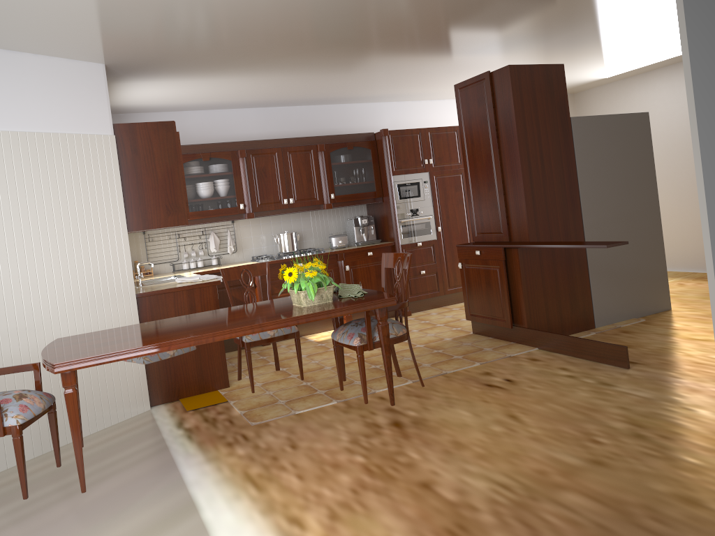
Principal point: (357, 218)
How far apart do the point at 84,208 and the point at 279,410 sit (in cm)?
184

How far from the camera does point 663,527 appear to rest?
2.14m

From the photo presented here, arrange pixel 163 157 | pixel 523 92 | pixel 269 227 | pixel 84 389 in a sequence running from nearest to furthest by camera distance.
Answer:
pixel 84 389 < pixel 163 157 < pixel 523 92 < pixel 269 227

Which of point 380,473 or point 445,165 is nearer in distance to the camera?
point 380,473

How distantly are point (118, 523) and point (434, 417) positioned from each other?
5.59 ft

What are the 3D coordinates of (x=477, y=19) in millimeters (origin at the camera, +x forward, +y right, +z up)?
(4369, 848, 1408)

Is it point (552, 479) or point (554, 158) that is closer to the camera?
point (552, 479)

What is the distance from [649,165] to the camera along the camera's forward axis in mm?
5418

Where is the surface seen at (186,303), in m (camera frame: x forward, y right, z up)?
(4.54, -1.26, -0.62)

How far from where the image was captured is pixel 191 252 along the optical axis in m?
6.33

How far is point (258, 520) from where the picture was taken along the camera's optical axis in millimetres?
2548

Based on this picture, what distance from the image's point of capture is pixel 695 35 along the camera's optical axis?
1.19 feet

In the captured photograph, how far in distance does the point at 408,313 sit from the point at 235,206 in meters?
2.17

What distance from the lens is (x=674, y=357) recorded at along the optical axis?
13.3 ft

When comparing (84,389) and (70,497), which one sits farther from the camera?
(84,389)

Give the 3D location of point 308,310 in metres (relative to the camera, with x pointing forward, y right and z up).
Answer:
(3.03, -0.24, -0.45)

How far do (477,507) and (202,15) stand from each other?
293cm

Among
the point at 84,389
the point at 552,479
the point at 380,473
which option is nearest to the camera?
the point at 552,479

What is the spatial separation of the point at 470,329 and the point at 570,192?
1524 mm

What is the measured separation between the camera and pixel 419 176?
6.88 meters

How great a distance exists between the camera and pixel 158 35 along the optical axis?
152 inches

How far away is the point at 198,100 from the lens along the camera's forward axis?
5.93m

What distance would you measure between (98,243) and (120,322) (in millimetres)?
557
